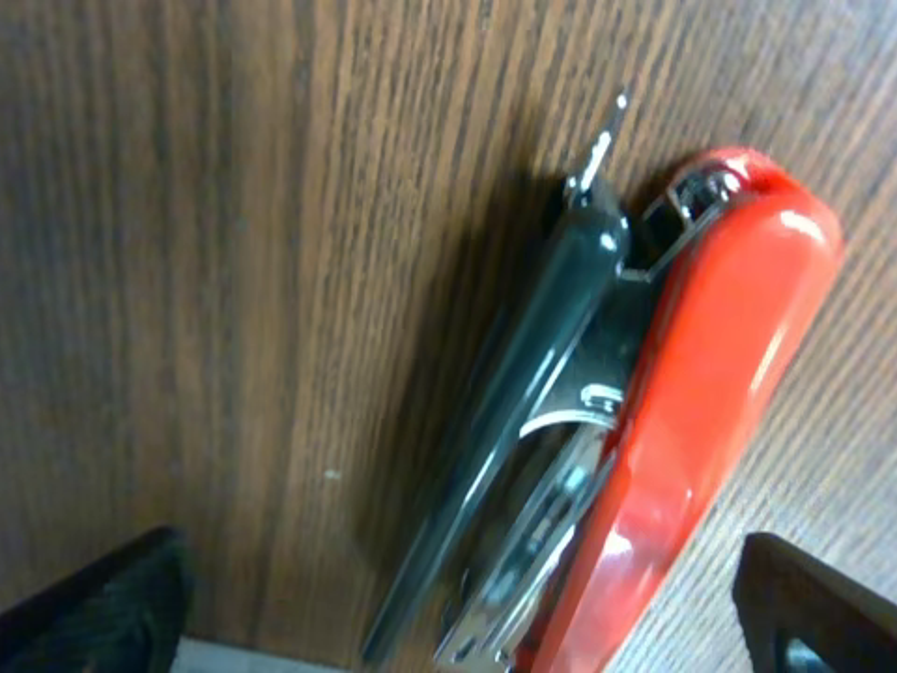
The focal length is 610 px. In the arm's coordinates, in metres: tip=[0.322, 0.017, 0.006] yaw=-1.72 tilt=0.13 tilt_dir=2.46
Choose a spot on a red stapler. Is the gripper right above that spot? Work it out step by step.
Red stapler: at (640, 357)
Spot straight below the gripper: (464, 555)
Error right in the picture ≈ 0.021 m
Error up in the picture ≈ 0.038 m
Picture right, in the arm's axes = (cos(yaw), sin(yaw)) = (cos(-1.72), sin(-1.72)) = (-0.149, -0.989)
Picture up, in the arm's axes = (-sin(yaw), cos(yaw)) = (0.989, -0.149)
Move = error right × picture right + error up × picture up = 0.021 × (-0.149, -0.989) + 0.038 × (0.989, -0.149) = (0.034, -0.026) m
New position = tip + move = (0.322, 0.017) + (0.034, -0.026) = (0.356, -0.009) m
Length of the move = √(0.034² + (-0.026)²) = 0.043 m
Lined up (within 0.02 m)? 0.043 ≥ 0.02, so no
